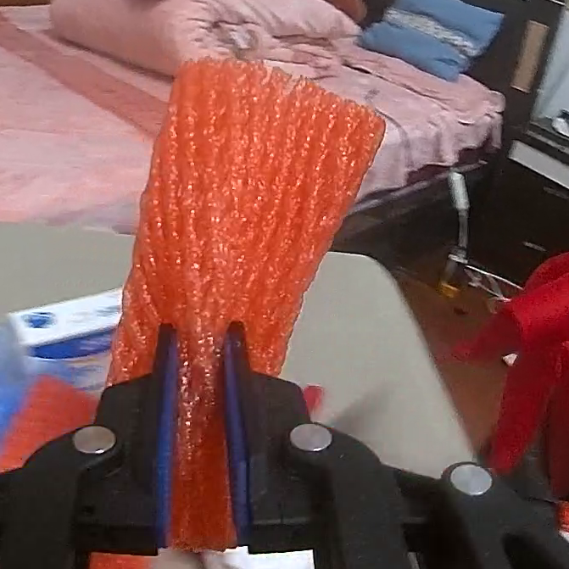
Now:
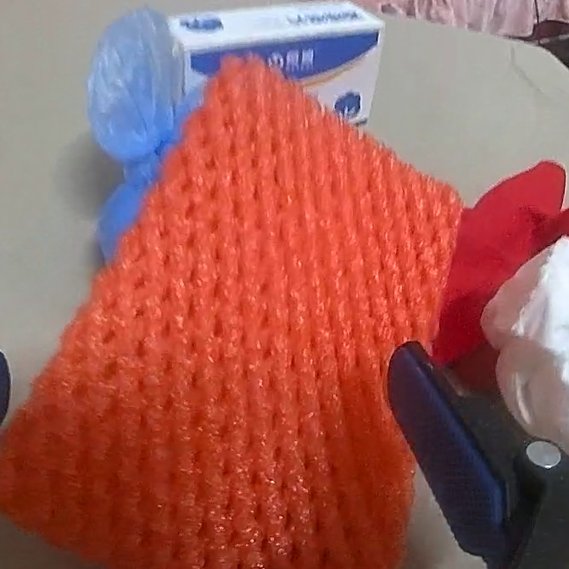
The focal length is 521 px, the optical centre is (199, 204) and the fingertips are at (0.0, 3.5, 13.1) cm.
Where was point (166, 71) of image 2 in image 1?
[12, 365]
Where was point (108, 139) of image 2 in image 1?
out of view
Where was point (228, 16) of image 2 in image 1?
[60, 310]
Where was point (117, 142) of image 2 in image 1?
out of view
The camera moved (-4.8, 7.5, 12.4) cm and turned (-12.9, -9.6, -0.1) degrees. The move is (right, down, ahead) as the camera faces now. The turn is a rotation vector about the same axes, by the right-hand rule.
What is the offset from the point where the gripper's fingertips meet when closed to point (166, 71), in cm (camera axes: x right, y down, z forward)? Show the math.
In image 1: (12, 365)
Lens distortion: too large to triangulate
Depth ≈ 18.4 cm
Right of the camera = (x - centre x) × depth / focal length = (166 - 199) × 18.4 / 521 = -1.2 cm
Down from the camera = (y - centre y) × depth / focal length = (71 - 204) × 18.4 / 521 = -4.7 cm
Offset = (right, down, depth) - fingertips = (-1.2, -4.7, 18.4) - (0.0, 3.5, 13.1) = (-1.2, -8.2, 5.3) cm
If I closed now, would that point be between the fingertips? no
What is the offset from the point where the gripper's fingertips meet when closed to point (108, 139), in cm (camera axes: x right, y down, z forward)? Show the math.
In image 1: out of view, so can't triangulate
Depth ≈ 16.5 cm
Right of the camera = (x - centre x) × depth / focal length = (108 - 199) × 16.5 / 521 = -2.9 cm
Down from the camera = (y - centre y) × depth / focal length = (139 - 204) × 16.5 / 521 = -2.1 cm
Offset = (right, down, depth) - fingertips = (-2.9, -2.1, 16.5) - (0.0, 3.5, 13.1) = (-2.9, -5.6, 3.4) cm
If I closed now, would that point be between the fingertips? no
